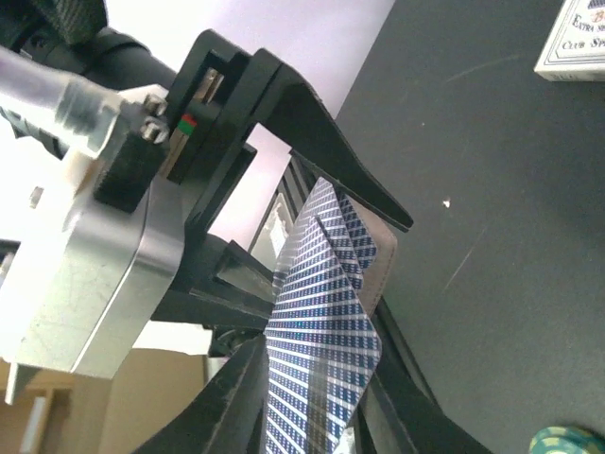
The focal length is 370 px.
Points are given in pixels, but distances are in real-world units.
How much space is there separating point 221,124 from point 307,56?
44.8 cm

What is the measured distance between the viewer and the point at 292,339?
125mm

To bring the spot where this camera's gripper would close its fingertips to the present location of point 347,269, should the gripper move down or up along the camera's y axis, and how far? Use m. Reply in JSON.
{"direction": "up", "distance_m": 0.021}

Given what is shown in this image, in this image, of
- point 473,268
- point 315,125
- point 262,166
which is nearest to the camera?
point 315,125

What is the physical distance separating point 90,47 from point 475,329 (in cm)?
27.9

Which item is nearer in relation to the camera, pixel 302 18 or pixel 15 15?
pixel 15 15

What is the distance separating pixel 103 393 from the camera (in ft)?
9.44

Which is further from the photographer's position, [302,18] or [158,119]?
[302,18]

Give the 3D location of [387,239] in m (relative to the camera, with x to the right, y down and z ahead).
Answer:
(0.029, 0.004, 0.120)

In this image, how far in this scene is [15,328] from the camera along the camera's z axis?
0.248 ft

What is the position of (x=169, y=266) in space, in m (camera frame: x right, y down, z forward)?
(-0.027, 0.008, 0.078)

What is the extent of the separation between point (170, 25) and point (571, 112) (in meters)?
0.44

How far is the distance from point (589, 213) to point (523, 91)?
4.08 inches

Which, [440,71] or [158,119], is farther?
[440,71]

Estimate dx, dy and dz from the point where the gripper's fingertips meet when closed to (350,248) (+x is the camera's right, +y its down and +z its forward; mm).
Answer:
(14, -27, 22)

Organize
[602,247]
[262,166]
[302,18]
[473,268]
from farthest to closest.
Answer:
[262,166] > [302,18] > [473,268] > [602,247]

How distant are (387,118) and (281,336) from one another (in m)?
0.33

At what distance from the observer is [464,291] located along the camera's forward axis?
10.99 inches

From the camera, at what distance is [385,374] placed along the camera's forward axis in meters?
0.07

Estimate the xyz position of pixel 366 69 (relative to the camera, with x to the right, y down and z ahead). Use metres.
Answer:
(0.085, -0.200, 0.464)

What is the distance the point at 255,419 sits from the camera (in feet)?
0.26

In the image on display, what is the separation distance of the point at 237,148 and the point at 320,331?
0.230ft

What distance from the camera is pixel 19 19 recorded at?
0.414 feet

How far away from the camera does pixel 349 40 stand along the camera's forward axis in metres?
0.52

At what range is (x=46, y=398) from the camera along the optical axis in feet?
9.37

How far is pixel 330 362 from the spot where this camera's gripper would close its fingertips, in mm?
6

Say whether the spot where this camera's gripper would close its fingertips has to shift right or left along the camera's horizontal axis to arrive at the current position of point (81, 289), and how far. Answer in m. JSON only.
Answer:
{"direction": "left", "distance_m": 0.047}
